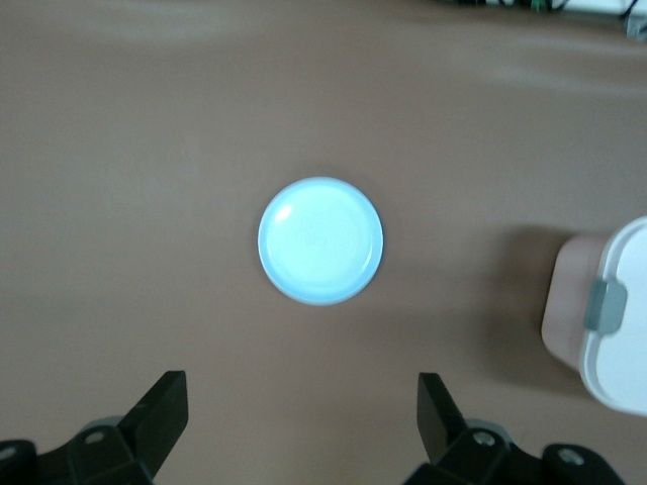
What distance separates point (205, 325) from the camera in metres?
0.60

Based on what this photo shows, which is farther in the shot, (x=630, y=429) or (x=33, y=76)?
(x=630, y=429)

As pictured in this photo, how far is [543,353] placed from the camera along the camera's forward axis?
2.033ft

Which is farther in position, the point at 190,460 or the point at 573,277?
the point at 190,460

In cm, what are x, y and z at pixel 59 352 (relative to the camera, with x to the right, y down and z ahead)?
(-41.4, 16.3, 60.0)

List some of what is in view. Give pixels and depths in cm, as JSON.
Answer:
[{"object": "light blue plate", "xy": [320, 241], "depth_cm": 59.7}]

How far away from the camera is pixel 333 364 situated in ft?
2.01

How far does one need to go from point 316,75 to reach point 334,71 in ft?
0.09

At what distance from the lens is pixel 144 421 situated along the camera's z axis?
11.6cm

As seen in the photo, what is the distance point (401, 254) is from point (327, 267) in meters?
0.12

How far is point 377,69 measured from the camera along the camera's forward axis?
592 millimetres

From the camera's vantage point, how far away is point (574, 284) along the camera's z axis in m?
0.53

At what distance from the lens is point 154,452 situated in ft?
0.41

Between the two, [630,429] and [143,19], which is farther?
[630,429]

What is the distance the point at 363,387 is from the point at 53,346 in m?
0.48

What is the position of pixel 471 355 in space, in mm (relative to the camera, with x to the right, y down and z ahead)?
(229, 172, 617)

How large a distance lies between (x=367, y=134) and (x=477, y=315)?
1.083 feet

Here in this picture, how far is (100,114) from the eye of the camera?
1.918ft
